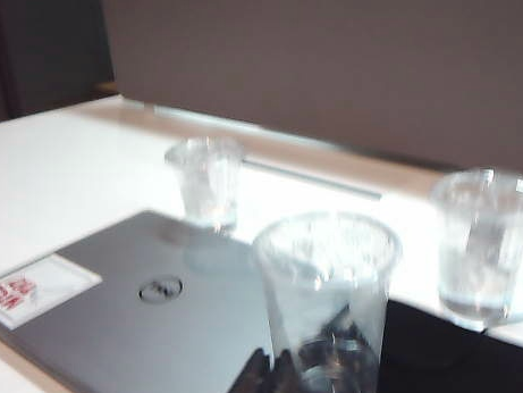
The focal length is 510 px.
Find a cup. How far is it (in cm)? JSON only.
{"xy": [487, 206], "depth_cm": 43.5}
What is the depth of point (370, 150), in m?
0.908
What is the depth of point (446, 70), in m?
0.747
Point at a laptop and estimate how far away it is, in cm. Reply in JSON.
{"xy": [143, 314], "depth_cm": 46.7}
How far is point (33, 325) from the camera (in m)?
0.455
